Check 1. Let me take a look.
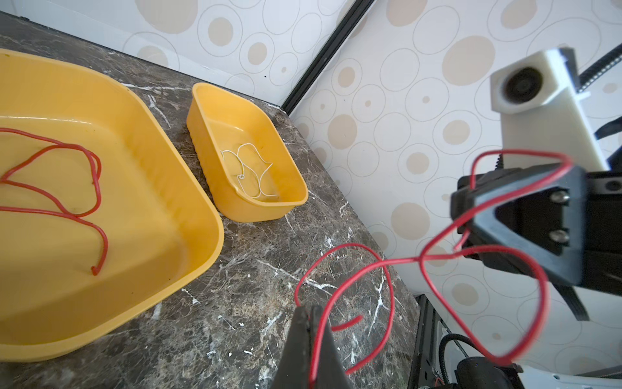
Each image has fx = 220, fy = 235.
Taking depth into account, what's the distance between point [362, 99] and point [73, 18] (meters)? Approximately 0.633 m.
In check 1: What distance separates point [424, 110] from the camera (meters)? 0.589 m, roughly.
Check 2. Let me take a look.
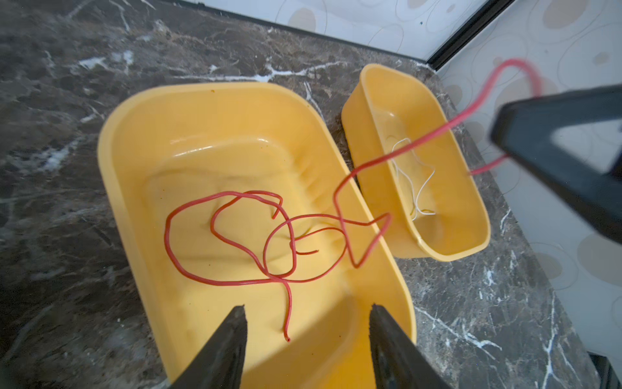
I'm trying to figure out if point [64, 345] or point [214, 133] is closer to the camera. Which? Point [64, 345], it seems.
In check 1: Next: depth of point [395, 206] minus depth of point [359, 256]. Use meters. Roughly 0.138 m.
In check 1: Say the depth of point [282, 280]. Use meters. 0.326 m.
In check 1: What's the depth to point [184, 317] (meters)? Its depth is about 0.219 m.
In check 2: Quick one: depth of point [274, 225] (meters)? Roughly 0.214 m.
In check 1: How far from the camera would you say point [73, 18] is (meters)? It's about 0.344 m away.
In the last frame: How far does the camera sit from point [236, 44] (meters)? Roughly 0.280 m from the viewpoint.
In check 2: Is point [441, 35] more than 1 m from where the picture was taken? No.
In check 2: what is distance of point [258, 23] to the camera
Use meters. 0.321 m from the camera.
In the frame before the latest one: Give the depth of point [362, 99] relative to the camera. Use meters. Somewhere near 0.673 m.
